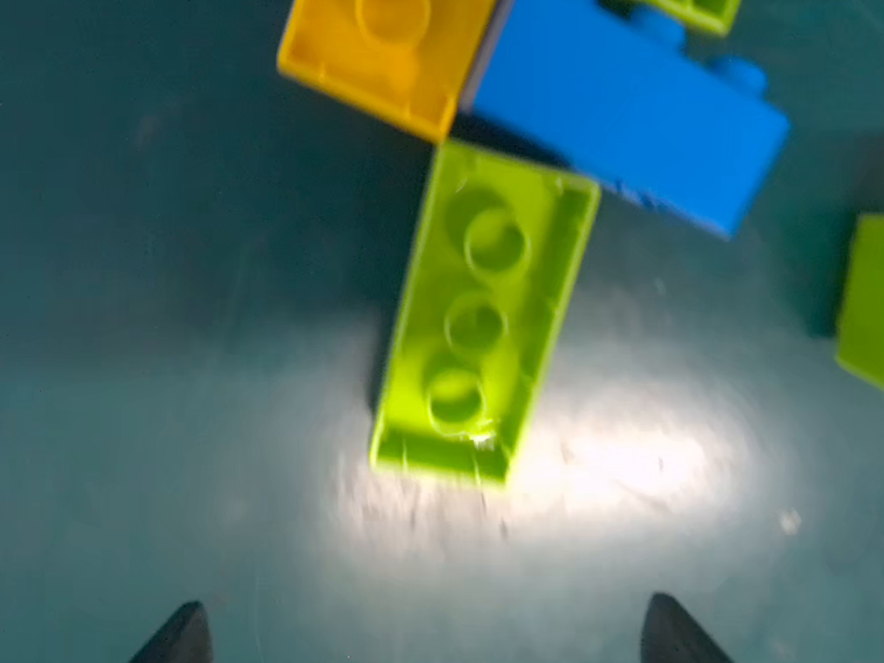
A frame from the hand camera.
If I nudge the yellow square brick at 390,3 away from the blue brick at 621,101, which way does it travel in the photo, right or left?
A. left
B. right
A
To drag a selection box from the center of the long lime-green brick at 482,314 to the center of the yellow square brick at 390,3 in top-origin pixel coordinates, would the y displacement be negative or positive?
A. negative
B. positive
A
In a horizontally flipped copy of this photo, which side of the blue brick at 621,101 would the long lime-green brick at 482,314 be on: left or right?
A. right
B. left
A
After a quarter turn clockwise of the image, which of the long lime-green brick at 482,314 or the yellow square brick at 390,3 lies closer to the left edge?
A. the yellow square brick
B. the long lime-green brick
B
